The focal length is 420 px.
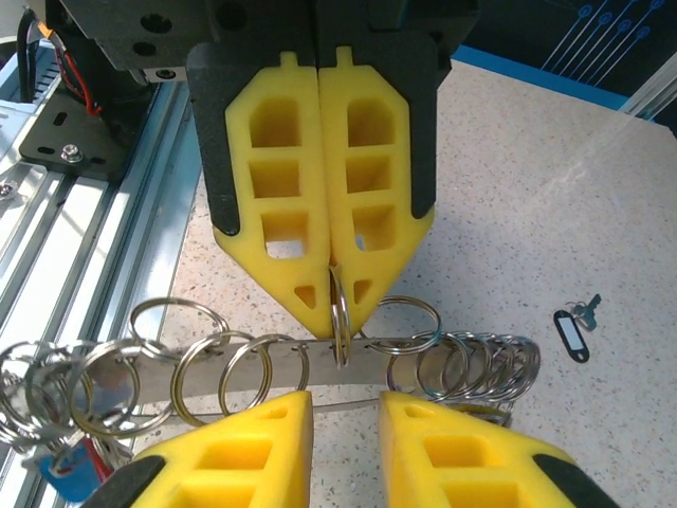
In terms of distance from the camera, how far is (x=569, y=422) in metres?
0.32

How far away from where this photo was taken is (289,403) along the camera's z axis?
8.3 centimetres

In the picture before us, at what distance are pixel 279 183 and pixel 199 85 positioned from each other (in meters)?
0.03

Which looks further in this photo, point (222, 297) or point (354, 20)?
point (222, 297)

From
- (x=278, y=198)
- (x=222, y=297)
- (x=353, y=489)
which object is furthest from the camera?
(x=222, y=297)

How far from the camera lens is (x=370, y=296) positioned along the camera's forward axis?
0.10 metres

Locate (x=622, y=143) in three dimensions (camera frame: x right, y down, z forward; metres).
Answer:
(0.418, -0.170, 0.607)

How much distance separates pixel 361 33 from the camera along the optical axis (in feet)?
0.29

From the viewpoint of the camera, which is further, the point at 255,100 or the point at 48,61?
the point at 48,61

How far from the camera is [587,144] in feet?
1.88

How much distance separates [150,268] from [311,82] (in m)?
0.24

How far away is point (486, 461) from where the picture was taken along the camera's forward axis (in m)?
0.07

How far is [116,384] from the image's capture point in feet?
0.33

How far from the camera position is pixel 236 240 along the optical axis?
91mm

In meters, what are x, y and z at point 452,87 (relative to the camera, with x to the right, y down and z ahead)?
(0.149, -0.227, 0.547)

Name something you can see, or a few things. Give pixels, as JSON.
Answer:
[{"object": "keyring", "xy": [270, 355]}]

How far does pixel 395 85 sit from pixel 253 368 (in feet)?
0.26

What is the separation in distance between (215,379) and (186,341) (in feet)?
0.56
